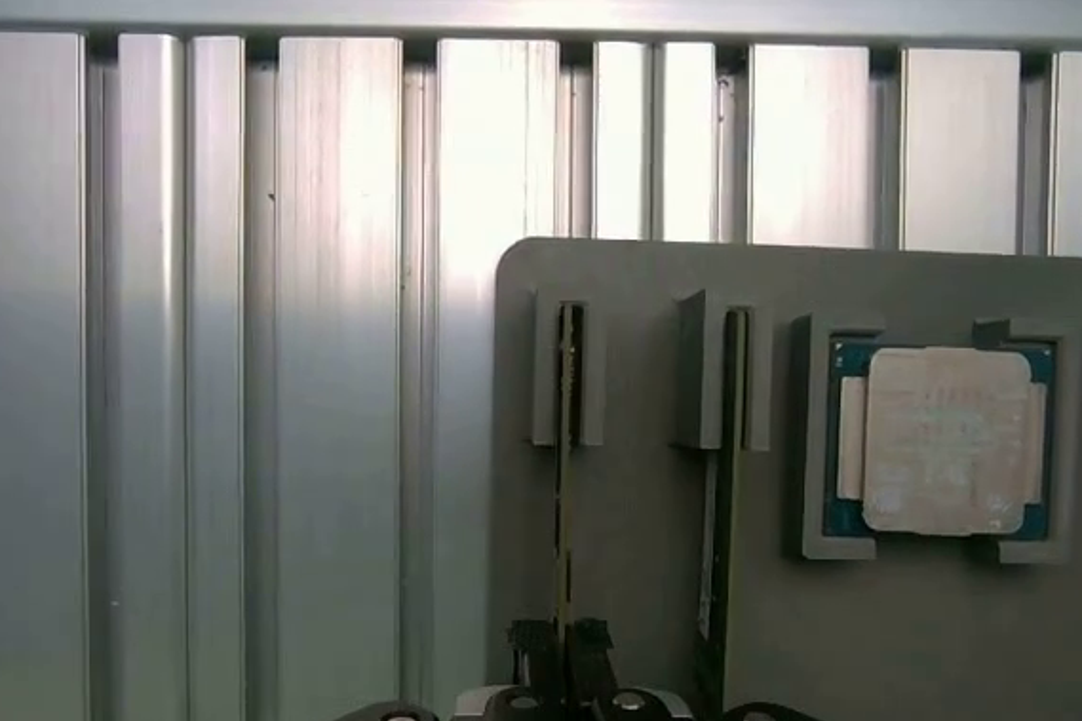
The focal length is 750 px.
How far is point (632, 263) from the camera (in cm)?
18.4
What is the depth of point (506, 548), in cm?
18.6
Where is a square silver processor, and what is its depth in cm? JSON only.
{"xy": [953, 446], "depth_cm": 17.2}
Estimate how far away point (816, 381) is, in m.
0.174
